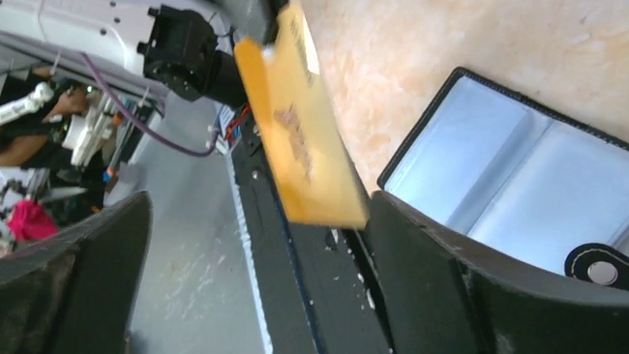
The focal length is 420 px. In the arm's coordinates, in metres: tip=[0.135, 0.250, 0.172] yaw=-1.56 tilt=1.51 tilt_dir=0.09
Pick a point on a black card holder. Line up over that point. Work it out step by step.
Black card holder: at (597, 264)
Where the gripper would land: (330, 222)
Error right in the image ≈ 0.058 m
Error up in the image ≈ -0.015 m
Image right, in the arm's axes = (cos(yaw), sin(yaw)) = (cos(-1.56), sin(-1.56)) = (0.011, -1.000)
Image up, in the arm's axes = (-sin(yaw), cos(yaw)) = (1.000, 0.011)
Move = error right × image right + error up × image up = 0.058 × (0.011, -1.000) + (-0.015) × (1.000, 0.011) = (-0.014, -0.058) m
New position = tip + move = (0.135, 0.250) + (-0.014, -0.058) = (0.121, 0.192) m
Length of the move = √((-0.014)² + (-0.058)²) = 0.060 m
Already lined up (within 0.02 m)? 0.060 ≥ 0.02, so no
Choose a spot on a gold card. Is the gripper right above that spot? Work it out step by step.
Gold card: at (314, 174)
Where the gripper would land: (330, 222)
Error right in the image ≈ 0.004 m
Error up in the image ≈ 0.016 m
Image right, in the arm's axes = (cos(yaw), sin(yaw)) = (cos(-1.56), sin(-1.56)) = (0.011, -1.000)
Image up, in the arm's axes = (-sin(yaw), cos(yaw)) = (1.000, 0.011)
Move = error right × image right + error up × image up = 0.004 × (0.011, -1.000) + 0.016 × (1.000, 0.011) = (0.016, -0.004) m
New position = tip + move = (0.135, 0.250) + (0.016, -0.004) = (0.151, 0.246) m
Length of the move = √(0.016² + (-0.004)²) = 0.016 m
Lined up (within 0.02 m)? 0.016 < 0.02, so yes
